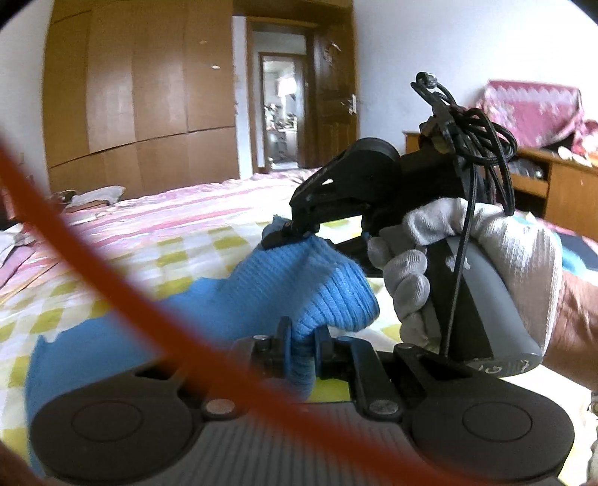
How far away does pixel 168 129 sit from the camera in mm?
1883

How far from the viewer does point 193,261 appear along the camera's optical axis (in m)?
0.46

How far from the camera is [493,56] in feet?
3.75

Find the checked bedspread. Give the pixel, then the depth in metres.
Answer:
(187, 251), 0.499 metres

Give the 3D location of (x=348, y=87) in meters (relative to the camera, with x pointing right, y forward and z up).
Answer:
(0.460, 2.314, 1.664)

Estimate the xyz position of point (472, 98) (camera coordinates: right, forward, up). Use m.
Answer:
(1.200, 1.436, 1.118)

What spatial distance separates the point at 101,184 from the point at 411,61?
2719 millimetres

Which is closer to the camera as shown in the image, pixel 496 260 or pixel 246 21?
pixel 496 260

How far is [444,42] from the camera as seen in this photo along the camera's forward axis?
1398 mm

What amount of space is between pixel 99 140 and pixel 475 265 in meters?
2.45

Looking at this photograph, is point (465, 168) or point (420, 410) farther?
point (465, 168)

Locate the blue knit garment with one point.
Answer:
(299, 284)

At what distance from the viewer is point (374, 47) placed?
1.98 metres

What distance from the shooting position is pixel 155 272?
1.390ft

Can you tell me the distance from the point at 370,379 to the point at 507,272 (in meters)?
0.11

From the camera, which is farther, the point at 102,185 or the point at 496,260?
the point at 102,185

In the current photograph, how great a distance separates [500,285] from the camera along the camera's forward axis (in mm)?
122

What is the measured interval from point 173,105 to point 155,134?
0.878ft

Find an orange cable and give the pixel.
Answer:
(112, 277)

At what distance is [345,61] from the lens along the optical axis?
222.2cm
